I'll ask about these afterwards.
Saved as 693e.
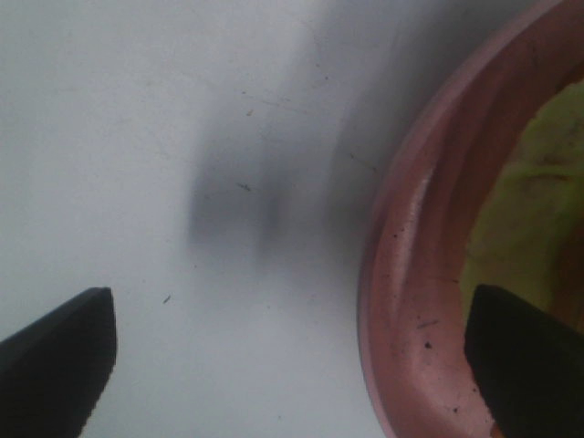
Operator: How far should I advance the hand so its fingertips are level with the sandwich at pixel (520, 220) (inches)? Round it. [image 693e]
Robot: 1
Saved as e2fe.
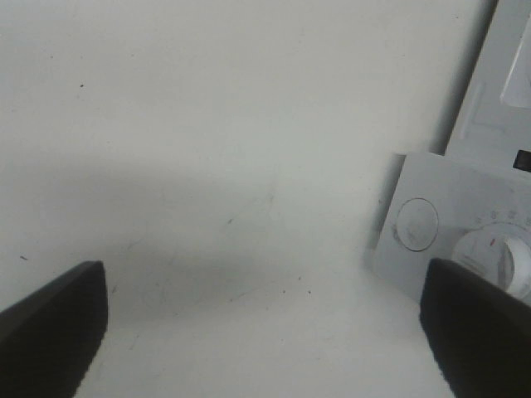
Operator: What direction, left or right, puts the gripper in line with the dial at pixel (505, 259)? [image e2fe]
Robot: right
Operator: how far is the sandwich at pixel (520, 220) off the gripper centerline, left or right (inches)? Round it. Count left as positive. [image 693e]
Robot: -3
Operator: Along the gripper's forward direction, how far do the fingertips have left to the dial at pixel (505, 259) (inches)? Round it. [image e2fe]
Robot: 3
